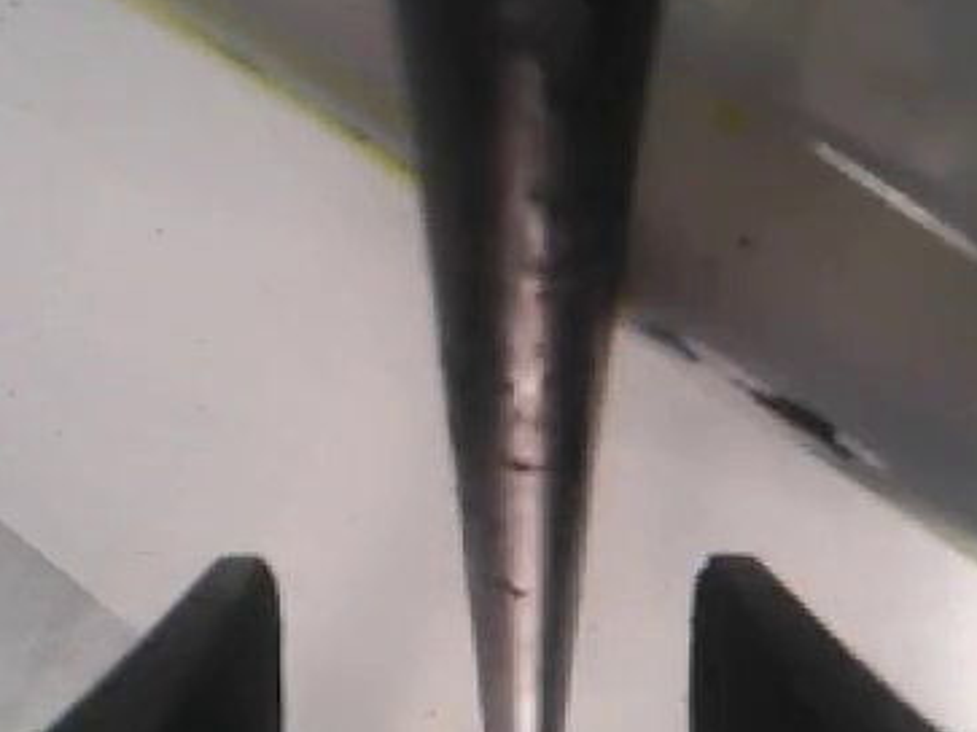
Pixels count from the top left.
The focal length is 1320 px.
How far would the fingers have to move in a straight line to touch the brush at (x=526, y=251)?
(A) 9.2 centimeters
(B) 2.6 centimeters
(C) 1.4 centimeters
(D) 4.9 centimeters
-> D
